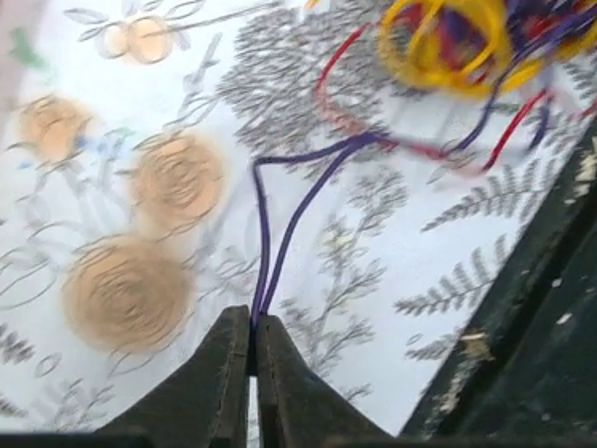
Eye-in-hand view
**Question:** Give the depth of the spot at pixel (x=216, y=205) relative to the camera. (Unit: m) No need to be exact. Leave out the unit.
**Answer:** 0.20

**Question:** So how far away from us is the spot at pixel (x=509, y=269) in this picture, in m? No need to be exact. Leave out the unit.
**Answer:** 0.24

**Question:** Which sits closer to the camera, the spot at pixel (x=164, y=144) or the spot at pixel (x=360, y=372), in this frame?
**Answer:** spot at pixel (x=164, y=144)

**Question:** From where this photo was taken, how far away is the spot at pixel (x=381, y=60), in m? No need to be exact. Leave out the unit.
**Answer:** 0.20

**Question:** What's the z-distance of the spot at pixel (x=226, y=0) from the camera, in m? No need to be exact. Leave out the unit.
**Answer:** 0.18

**Question:** Let me know the depth of the spot at pixel (x=383, y=338). (Unit: m) No need to be exact. Leave out the unit.
**Answer:** 0.22

